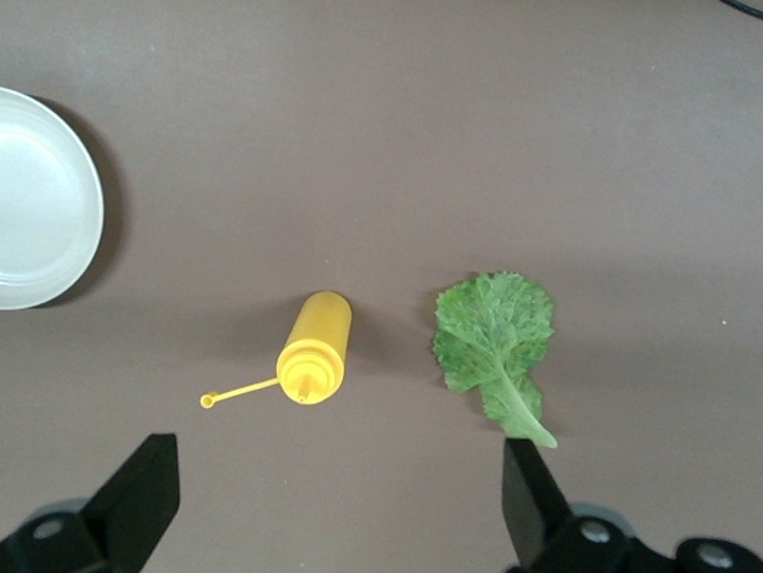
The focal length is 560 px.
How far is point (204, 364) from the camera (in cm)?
53.5
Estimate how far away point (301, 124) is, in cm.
49.5
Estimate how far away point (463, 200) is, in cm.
50.3
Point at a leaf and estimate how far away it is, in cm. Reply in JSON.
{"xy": [494, 341], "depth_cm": 50.3}
